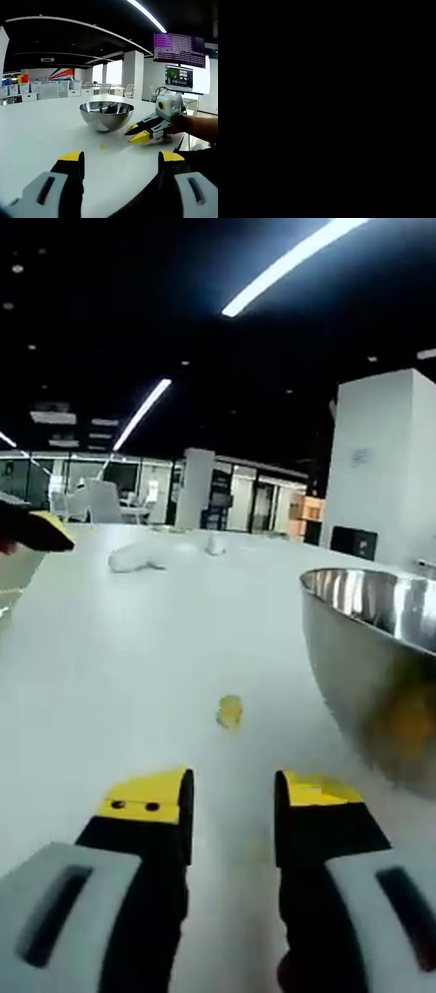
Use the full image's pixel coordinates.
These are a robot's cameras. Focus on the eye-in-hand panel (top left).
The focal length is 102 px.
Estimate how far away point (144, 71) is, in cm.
515.0
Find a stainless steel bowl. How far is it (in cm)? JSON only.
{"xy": [107, 115], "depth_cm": 28.1}
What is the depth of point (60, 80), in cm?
227.3
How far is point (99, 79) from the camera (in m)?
5.956
